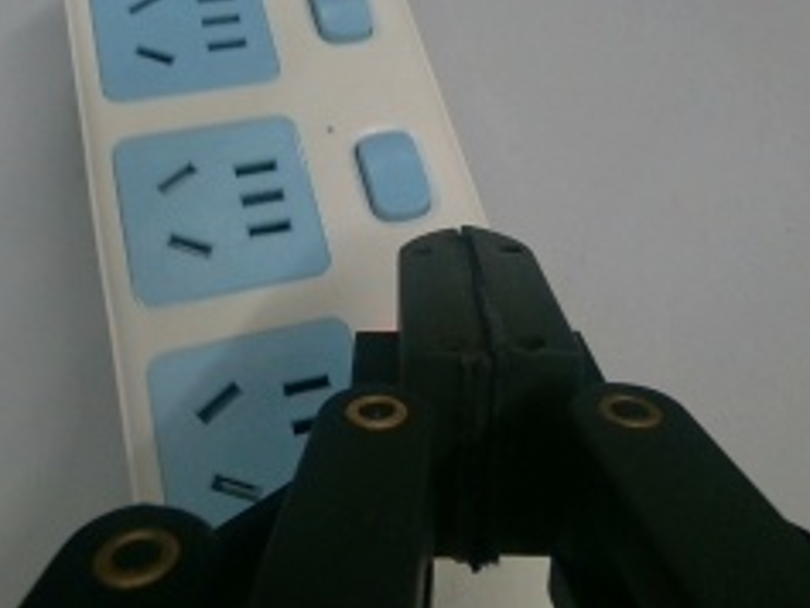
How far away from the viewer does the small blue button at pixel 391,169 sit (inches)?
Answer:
5.6 inches
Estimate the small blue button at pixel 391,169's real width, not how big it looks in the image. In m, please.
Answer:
0.012 metres
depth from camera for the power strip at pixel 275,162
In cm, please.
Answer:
14.0 centimetres
